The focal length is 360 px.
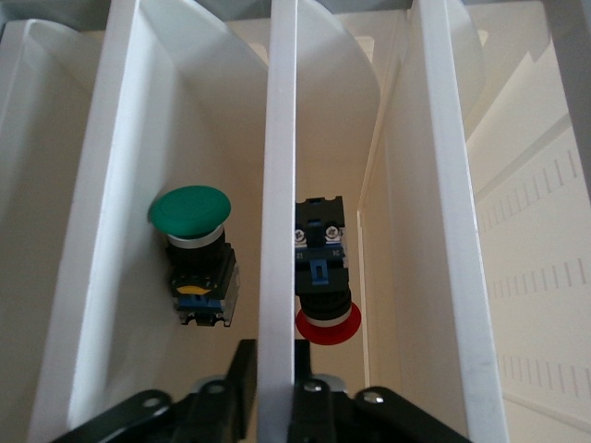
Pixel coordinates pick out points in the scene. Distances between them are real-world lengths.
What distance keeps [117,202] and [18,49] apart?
0.344 feet

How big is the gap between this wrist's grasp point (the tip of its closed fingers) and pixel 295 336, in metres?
0.044

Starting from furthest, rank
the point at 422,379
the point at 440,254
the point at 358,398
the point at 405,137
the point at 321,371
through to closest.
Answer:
the point at 321,371 > the point at 405,137 > the point at 422,379 > the point at 440,254 > the point at 358,398

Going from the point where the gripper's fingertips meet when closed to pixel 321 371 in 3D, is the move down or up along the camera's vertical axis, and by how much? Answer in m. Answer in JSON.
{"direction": "down", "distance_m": 0.090}

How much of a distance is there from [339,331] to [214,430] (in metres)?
0.115

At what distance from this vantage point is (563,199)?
0.169 meters

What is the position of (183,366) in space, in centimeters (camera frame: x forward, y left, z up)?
(20.3, 6.6, -8.1)

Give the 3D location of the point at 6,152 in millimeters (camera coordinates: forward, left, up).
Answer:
(160, 132, 33)

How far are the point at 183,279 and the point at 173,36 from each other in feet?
0.402

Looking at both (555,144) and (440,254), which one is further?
(555,144)

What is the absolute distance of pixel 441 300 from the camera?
132 mm

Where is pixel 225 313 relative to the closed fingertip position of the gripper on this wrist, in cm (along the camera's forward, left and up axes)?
(3.6, 3.0, 1.3)

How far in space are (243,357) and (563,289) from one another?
15.2cm

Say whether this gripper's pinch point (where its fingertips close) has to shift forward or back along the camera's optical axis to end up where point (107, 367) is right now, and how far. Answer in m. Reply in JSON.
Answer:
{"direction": "back", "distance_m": 0.034}

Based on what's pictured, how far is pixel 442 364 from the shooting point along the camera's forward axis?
132 millimetres

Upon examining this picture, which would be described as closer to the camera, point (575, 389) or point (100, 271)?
point (100, 271)

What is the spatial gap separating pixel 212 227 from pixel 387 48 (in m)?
0.135

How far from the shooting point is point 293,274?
129mm

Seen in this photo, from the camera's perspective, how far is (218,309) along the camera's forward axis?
19.6 cm

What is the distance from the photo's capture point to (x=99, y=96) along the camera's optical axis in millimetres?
136

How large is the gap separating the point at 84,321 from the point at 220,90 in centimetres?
15.4

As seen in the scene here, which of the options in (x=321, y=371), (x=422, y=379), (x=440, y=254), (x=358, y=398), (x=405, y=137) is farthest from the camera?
(x=321, y=371)

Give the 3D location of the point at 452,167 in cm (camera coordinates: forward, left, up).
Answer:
(13.3, -5.8, 2.2)

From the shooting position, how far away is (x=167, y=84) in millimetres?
185

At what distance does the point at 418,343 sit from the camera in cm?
16.6

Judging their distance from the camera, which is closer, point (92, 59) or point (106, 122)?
point (106, 122)

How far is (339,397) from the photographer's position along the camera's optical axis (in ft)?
0.388
